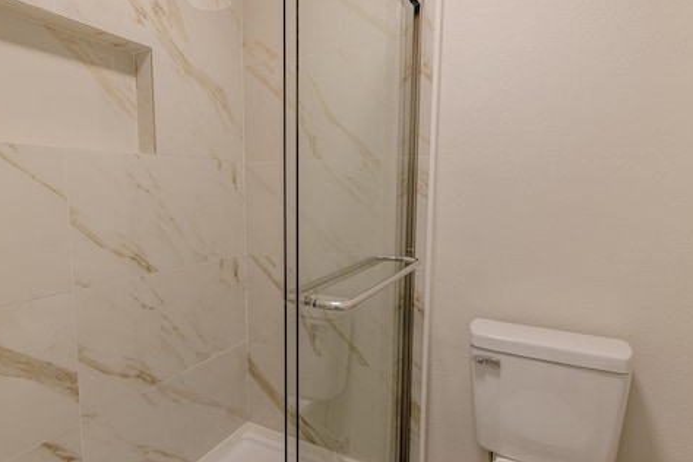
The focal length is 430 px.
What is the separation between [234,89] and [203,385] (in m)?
1.29

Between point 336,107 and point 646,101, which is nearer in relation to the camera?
point 336,107

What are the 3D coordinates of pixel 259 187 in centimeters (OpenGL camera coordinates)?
(-40, 20, -192)

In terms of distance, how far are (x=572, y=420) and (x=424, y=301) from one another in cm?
55

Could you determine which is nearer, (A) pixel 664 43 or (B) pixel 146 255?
(A) pixel 664 43

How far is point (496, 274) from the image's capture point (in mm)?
1465

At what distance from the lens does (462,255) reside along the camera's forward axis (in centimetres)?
150

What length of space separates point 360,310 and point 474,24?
98cm

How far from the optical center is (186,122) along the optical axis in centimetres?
160

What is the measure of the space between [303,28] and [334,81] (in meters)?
0.21

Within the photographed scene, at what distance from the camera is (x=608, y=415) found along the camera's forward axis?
1.21 metres

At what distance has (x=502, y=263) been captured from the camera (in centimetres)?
146

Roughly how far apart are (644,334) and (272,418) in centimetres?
152

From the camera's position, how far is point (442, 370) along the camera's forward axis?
5.13 feet

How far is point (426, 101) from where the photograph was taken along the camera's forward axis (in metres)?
1.50

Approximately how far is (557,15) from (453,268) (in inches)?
32.6

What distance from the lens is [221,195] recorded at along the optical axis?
5.92 ft

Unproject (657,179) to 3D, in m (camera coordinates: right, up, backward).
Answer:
(0.87, 0.14, -1.27)

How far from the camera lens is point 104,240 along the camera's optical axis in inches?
51.6

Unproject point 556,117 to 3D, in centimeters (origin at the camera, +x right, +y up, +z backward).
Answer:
(63, 34, -135)

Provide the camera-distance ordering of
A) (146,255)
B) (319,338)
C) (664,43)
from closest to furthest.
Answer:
1. (319,338)
2. (664,43)
3. (146,255)

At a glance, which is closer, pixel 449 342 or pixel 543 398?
pixel 543 398

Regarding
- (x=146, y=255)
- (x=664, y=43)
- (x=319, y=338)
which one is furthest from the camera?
(x=146, y=255)
